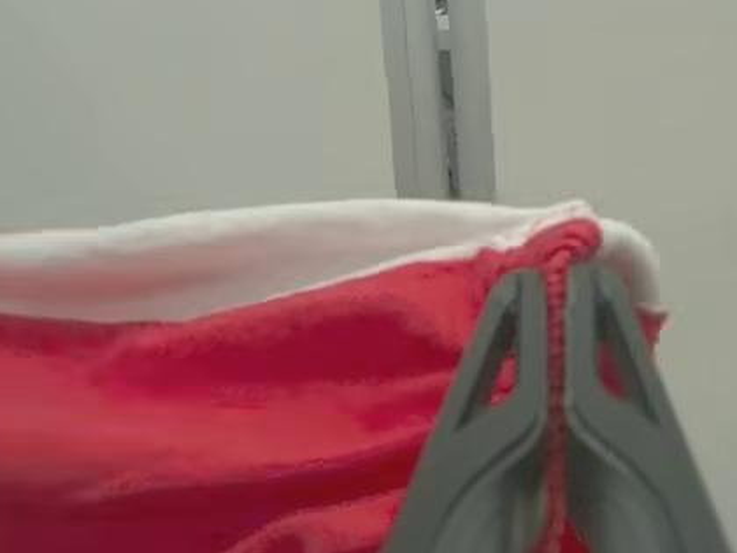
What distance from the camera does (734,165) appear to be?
53.2cm

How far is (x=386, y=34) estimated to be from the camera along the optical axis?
2.064 feet

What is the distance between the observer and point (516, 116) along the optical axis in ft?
1.984

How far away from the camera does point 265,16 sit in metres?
0.674

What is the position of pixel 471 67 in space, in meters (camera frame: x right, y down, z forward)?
(0.072, -0.149, 0.610)

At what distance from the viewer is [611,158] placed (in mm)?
576

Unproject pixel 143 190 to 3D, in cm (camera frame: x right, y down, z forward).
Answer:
(-18.5, -7.3, 77.4)

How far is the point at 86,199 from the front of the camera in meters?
0.805

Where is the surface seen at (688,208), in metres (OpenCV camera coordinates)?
(0.214, -0.045, 0.555)

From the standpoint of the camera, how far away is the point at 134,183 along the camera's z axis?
77.6cm

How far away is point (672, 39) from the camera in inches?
20.98

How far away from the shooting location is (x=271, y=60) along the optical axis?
0.681 meters
